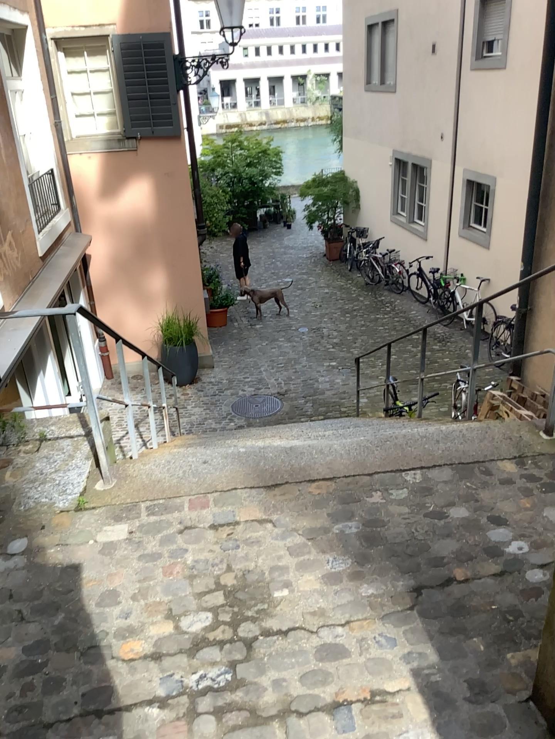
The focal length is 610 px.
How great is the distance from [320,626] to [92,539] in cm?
104

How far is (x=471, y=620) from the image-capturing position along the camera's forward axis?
209 centimetres

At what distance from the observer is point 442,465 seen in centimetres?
298

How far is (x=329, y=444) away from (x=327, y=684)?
4.68 feet

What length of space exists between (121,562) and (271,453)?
3.24ft

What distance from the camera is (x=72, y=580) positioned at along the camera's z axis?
2.36 m

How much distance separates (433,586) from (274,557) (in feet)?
2.02

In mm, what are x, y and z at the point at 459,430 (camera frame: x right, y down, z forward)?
(958, 359, 3205)

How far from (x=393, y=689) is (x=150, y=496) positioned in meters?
1.38

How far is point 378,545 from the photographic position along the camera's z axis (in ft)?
8.09

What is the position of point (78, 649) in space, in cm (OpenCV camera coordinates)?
(-67, 97, 207)

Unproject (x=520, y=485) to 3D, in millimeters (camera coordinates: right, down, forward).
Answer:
(1105, 560, 2777)

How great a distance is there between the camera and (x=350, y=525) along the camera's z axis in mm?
2588

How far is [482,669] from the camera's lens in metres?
1.92

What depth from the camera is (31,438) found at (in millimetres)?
3379

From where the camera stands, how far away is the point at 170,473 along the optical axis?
3.06 m

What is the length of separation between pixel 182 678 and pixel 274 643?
12.5 inches

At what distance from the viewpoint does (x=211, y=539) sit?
100 inches
